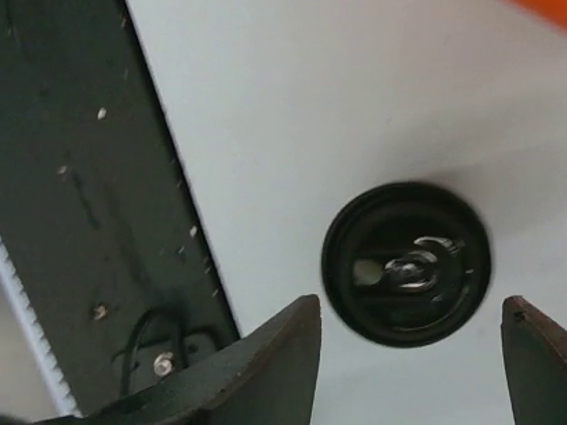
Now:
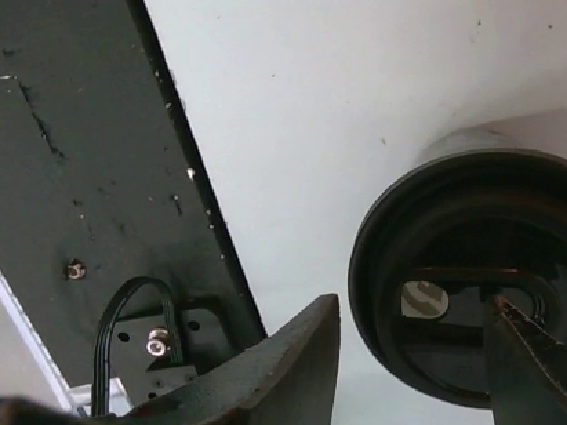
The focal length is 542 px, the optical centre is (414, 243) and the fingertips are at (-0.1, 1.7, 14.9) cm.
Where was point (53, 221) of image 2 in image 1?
[84, 274]
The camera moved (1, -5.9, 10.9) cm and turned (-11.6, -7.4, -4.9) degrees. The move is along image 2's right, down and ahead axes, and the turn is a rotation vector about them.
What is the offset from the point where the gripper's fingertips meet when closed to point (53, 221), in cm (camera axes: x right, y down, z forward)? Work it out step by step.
Same point in image 1: (84, 274)
Lens distortion: small
Without the rotation = (84, 274) rotated by (11.6, 7.4, 4.9) degrees = (173, 141)
Parallax in x = 173 - 53 = 120 px
Pixels from centre = 173 - 414 = -241 px
Depth = (focal length × move right - pixels from centre × move ahead) / parallax = (542 × 1 - (-241) × 10.9) / 120 = (542 - (-2626.9)) / 120 = 3168.9 / 120 = 26.4 cm
Right of the camera ≈ -17.9 cm
Down from the camera ≈ -1.1 cm
Offset = (right, down, depth) - fingertips = (-17.9, -1.1, 26.4) - (-0.1, 1.7, 14.9) = (-17.8, -2.8, 11.5) cm
Between the fingers? no
